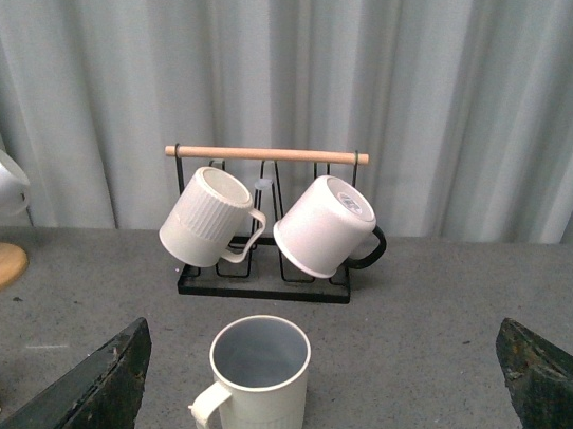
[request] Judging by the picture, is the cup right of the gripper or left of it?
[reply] left
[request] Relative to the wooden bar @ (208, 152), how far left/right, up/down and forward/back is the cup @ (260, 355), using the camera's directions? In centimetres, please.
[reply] 7.0 right, then 21.8 down, then 11.6 back
